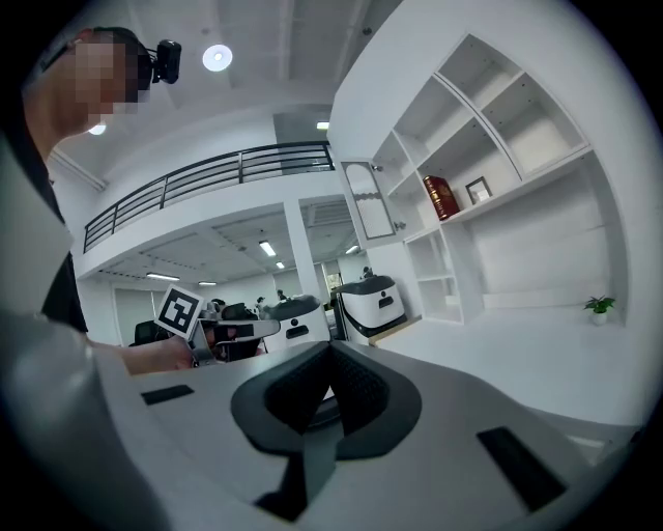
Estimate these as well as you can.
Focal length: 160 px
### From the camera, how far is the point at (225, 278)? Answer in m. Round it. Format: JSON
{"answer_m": 5.15}

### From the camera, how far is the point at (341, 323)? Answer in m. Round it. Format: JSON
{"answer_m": 1.52}

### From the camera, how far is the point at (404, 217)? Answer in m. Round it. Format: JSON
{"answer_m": 0.96}

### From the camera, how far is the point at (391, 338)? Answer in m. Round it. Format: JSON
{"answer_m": 0.76}

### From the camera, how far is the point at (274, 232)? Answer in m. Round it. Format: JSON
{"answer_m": 3.45}

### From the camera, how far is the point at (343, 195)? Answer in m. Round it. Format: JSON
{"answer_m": 2.31}

